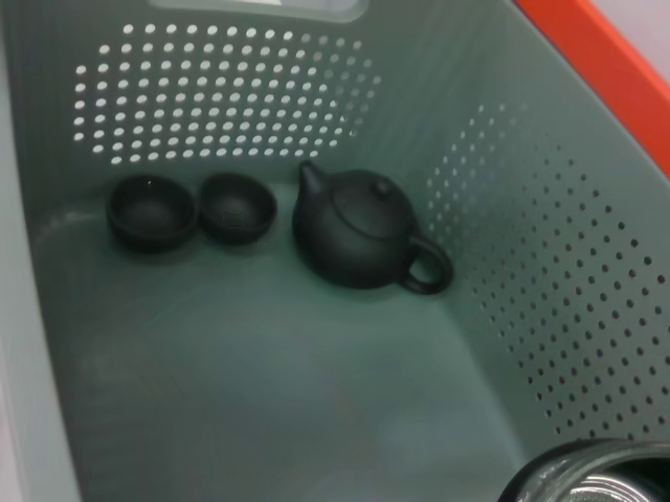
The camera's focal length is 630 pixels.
checking depth order, pixel (56, 442) or pixel (54, 161) nearer the camera? Tell me briefly.
Closer: pixel (56, 442)

Quick one: depth of pixel (170, 277)? In mm, please. Answer in a sentence.
The depth is 365 mm.

Depth estimate for pixel (370, 419), please. In mm, please. Answer in a sentence.
Pixel (370, 419) sits about 352 mm away.

What's the camera's distance to pixel (308, 64)? In mm, please. Answer in a sentence.
Its depth is about 349 mm.

In this picture, how far from the camera is pixel (110, 95)? In mm, please. Tell me briefly.
Roughly 315 mm from the viewpoint.

